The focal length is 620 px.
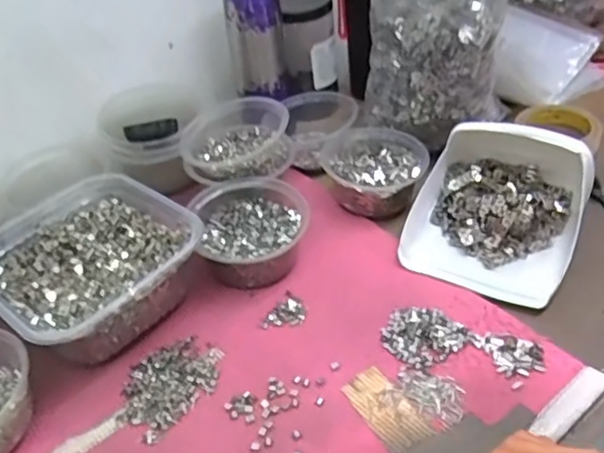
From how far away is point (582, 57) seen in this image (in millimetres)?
829

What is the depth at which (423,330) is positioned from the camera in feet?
1.711

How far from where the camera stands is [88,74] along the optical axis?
0.703 metres

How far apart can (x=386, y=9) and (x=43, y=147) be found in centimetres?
40.6

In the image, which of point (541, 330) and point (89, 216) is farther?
point (89, 216)

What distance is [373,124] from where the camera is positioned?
0.725 m

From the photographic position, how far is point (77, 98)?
704 millimetres

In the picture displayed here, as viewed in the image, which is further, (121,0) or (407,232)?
(121,0)

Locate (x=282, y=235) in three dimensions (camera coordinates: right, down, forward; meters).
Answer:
(-0.018, 0.008, 0.575)

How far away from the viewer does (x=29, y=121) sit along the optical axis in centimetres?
67.9

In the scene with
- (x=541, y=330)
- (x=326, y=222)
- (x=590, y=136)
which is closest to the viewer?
(x=541, y=330)

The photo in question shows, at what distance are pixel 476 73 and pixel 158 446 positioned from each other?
1.555 ft

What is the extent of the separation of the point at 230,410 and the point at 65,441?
12.8 cm

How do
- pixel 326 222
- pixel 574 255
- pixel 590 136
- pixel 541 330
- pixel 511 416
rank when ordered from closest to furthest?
pixel 511 416, pixel 541 330, pixel 574 255, pixel 326 222, pixel 590 136

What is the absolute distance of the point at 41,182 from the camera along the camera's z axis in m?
0.679

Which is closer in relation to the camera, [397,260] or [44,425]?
[44,425]

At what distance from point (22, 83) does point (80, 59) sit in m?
0.068

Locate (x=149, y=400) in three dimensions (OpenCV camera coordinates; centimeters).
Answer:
(-12.1, 13.9, 50.1)

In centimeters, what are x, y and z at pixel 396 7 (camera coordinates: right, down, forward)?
(9.9, -23.1, 64.9)

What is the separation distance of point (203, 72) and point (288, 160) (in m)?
0.199

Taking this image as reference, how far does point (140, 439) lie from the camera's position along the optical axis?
47.8cm

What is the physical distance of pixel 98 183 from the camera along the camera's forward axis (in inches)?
24.49

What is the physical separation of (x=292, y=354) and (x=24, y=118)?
396 millimetres
